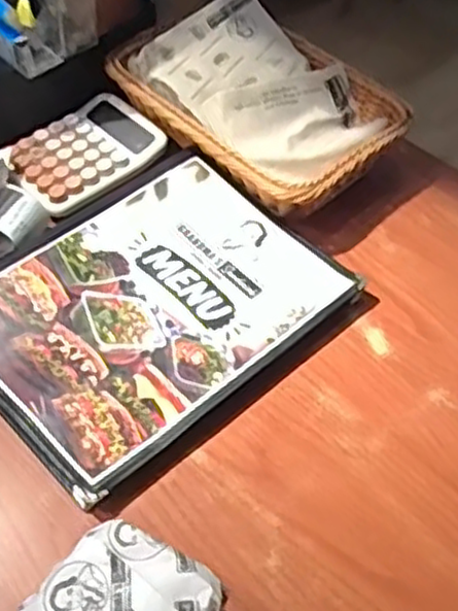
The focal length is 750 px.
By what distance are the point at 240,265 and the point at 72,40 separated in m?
0.290

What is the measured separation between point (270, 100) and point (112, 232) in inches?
8.63

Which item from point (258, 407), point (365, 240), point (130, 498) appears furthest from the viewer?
point (365, 240)

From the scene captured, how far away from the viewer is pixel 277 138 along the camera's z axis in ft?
2.501

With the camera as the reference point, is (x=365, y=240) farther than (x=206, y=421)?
Yes

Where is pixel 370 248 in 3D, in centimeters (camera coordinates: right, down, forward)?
(13.7, -5.4, 74.7)

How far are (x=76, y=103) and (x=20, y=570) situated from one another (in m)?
0.484

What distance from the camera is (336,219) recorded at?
76.4 cm

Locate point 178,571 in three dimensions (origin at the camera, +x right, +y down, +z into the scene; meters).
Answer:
(-0.032, 0.171, 0.475)

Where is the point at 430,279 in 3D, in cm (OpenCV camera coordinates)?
(19.1, -2.4, 73.2)

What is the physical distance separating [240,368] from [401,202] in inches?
10.93

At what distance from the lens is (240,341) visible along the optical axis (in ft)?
2.120

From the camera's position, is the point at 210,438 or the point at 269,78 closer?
the point at 210,438

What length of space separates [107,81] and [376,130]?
0.282 meters

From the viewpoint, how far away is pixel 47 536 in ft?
1.776

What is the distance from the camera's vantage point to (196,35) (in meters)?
0.803

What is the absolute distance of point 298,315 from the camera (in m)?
0.662

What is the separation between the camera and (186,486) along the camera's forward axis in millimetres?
573

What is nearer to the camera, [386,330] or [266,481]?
[266,481]

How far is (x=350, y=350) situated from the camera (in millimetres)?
661

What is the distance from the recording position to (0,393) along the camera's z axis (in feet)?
1.944

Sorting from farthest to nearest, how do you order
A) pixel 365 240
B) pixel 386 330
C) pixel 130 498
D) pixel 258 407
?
1. pixel 365 240
2. pixel 386 330
3. pixel 258 407
4. pixel 130 498

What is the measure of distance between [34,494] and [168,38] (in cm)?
48.8
